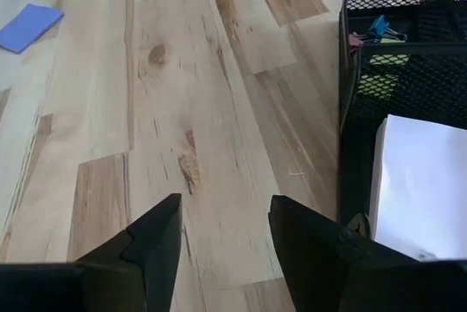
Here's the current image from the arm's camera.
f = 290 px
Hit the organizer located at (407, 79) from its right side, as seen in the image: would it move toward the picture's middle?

yes

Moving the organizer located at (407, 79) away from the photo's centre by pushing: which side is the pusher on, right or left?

left

